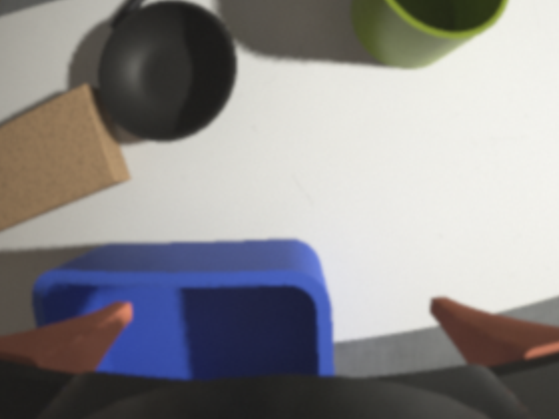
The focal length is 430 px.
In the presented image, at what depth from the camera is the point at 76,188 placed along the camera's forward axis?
0.815ft

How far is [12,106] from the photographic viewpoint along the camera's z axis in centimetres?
27.1

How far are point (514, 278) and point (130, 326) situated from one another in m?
0.274

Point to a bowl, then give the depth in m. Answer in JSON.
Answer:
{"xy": [168, 70], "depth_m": 0.261}

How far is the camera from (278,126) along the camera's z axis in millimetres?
267

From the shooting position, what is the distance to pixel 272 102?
26.6 centimetres

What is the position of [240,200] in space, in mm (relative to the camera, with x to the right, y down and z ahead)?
(-25, -6, 274)

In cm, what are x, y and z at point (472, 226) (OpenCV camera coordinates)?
(13.0, 1.4, 27.3)

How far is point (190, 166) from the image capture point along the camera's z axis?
272 mm

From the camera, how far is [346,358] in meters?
0.288

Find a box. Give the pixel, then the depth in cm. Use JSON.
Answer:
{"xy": [32, 166], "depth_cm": 24.8}

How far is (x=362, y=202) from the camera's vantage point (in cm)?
27.2

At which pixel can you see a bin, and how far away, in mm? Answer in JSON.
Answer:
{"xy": [200, 316], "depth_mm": 283}

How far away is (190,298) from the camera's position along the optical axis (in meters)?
0.281
